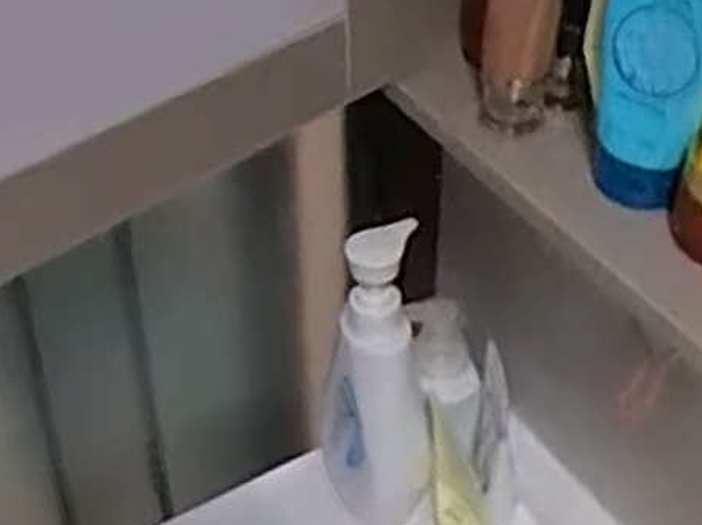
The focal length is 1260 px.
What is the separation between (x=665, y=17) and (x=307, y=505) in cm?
53.3

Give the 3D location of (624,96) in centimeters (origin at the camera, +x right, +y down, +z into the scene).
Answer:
(13.7, -8.3, 62.5)

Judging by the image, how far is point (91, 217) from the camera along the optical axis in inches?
24.49

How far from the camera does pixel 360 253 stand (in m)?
0.84

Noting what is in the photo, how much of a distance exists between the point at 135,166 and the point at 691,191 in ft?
0.90

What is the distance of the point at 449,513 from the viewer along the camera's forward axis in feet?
3.15

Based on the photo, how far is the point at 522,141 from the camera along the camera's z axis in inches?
28.12

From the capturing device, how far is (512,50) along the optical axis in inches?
27.33

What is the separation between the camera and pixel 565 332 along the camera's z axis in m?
0.87

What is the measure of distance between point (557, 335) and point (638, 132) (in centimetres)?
27.2

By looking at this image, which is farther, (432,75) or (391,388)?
(391,388)

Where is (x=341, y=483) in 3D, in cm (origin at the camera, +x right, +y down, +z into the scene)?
(-0.7, 17.0, 98.7)

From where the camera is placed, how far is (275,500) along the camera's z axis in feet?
3.27

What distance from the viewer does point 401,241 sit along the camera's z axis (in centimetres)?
85.6

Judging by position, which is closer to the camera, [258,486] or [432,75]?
[432,75]

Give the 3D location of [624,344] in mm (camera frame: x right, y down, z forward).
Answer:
(167, 50, 776)

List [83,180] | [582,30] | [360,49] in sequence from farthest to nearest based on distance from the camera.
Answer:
[360,49] > [582,30] > [83,180]

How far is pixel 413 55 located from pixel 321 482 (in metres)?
0.37

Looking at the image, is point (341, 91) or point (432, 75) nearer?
point (341, 91)

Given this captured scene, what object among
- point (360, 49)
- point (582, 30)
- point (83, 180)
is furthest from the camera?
point (360, 49)

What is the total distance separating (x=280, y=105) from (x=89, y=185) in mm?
128

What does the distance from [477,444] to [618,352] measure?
201 mm

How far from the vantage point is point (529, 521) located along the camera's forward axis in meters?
1.00
